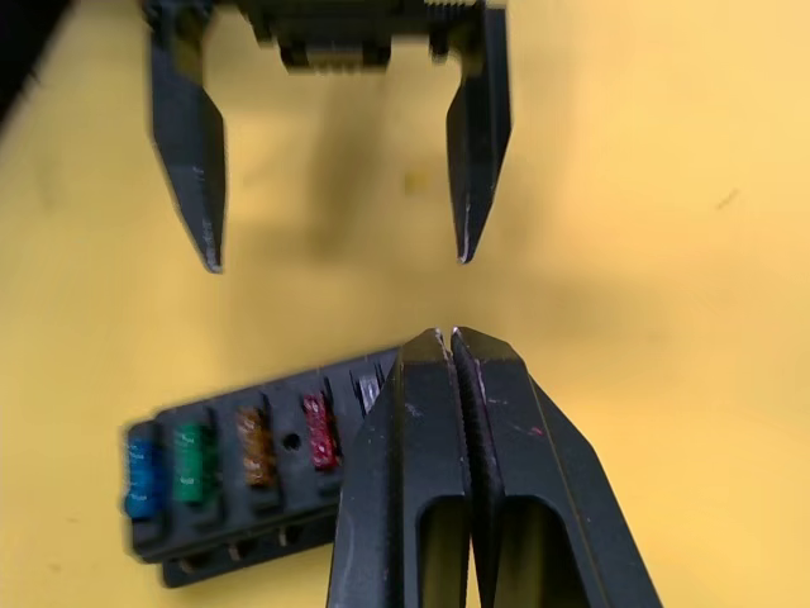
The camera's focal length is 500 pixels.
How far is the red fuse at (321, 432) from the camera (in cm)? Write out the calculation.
Physical size ~ 2.0 cm
Edge pixels: (315, 394), (327, 470)
Size in pixels = sqrt((327 - 315)**2 + (470 - 394)**2) = 77 px
Depth = focal length * physical size / size in pixels = 500 * 2.0 / 77 = 13.0 cm
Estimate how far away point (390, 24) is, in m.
0.152
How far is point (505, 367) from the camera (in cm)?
7.6
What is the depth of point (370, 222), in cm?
18.4
